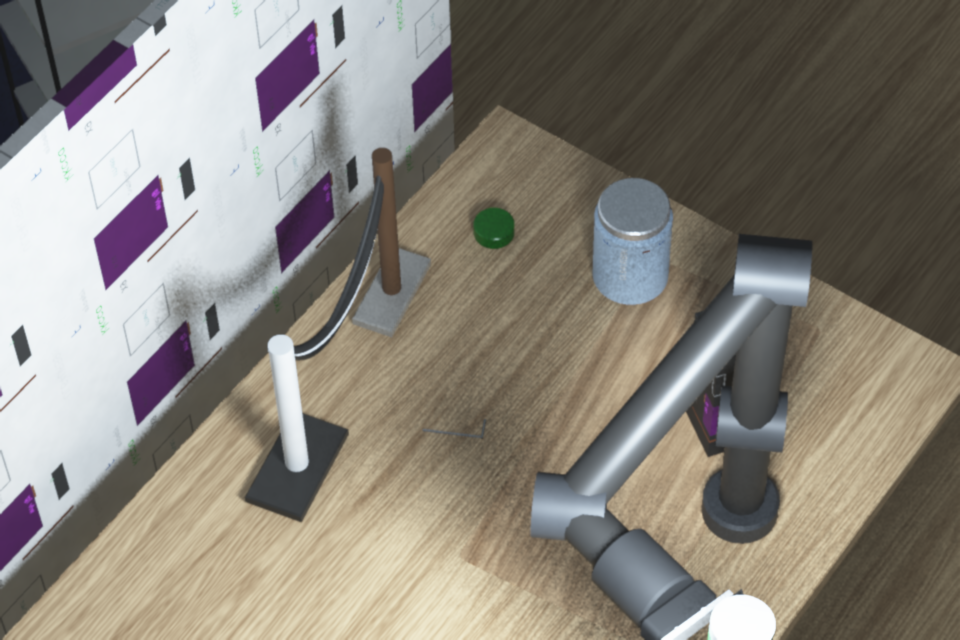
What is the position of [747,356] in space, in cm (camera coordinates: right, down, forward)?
(26.6, 3.6, 251.9)

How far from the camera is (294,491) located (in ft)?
9.276

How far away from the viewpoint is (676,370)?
7.947 ft

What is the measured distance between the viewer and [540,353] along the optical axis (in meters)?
2.948

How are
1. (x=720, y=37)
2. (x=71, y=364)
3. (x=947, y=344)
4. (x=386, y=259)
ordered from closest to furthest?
1. (x=71, y=364)
2. (x=386, y=259)
3. (x=947, y=344)
4. (x=720, y=37)

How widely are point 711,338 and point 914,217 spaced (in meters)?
1.529

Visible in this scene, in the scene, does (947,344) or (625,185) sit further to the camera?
(947,344)

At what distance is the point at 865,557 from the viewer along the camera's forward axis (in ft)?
11.565

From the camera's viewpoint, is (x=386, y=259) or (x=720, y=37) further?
(x=720, y=37)

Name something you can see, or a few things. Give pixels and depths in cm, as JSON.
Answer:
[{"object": "jar", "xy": [632, 241], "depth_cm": 288.5}]

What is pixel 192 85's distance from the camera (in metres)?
2.668

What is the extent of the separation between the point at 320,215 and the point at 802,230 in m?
1.030

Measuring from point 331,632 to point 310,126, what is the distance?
0.599m

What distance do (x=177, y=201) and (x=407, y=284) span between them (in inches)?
13.51

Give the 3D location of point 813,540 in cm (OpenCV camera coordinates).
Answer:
(36.8, 24.3, 279.8)

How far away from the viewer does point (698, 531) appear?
280.7 centimetres

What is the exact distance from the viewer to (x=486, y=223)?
303.3cm

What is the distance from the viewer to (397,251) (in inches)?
114.97
